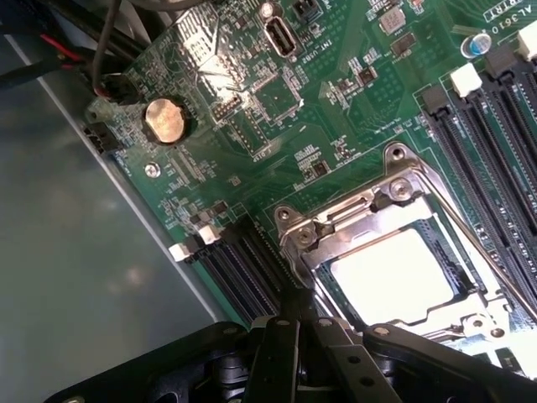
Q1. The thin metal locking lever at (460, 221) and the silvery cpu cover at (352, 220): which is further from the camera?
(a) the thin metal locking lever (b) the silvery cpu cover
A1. (b) the silvery cpu cover

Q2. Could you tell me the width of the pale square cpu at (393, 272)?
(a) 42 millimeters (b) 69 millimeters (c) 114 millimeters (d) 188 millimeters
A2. (a) 42 millimeters

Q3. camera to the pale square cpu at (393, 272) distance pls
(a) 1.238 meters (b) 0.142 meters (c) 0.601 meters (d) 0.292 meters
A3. (b) 0.142 meters

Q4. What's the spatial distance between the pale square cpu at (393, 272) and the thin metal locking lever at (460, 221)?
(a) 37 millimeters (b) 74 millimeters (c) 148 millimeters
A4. (a) 37 millimeters

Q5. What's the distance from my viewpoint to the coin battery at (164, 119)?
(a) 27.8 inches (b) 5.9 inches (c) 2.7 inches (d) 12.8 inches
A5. (b) 5.9 inches

